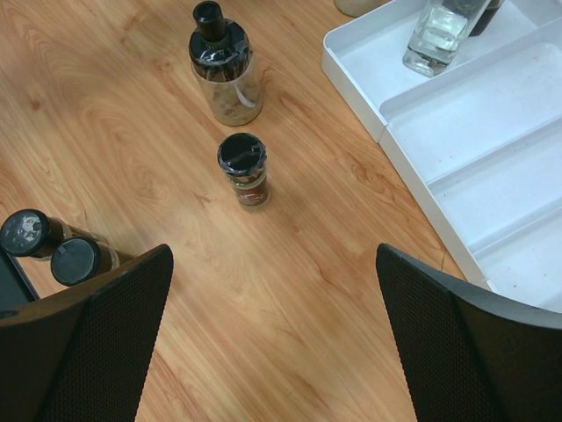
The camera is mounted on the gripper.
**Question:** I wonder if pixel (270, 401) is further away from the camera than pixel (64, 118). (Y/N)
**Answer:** N

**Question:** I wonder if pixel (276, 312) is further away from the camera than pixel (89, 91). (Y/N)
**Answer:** N

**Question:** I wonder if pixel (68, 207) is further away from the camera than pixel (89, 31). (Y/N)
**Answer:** N

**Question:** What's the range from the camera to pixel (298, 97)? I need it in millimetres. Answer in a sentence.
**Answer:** Pixel (298, 97) appears at a camera distance of 421 millimetres.

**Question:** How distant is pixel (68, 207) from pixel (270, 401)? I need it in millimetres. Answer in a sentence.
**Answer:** A string stretched from pixel (270, 401) to pixel (68, 207) would measure 311 millimetres.

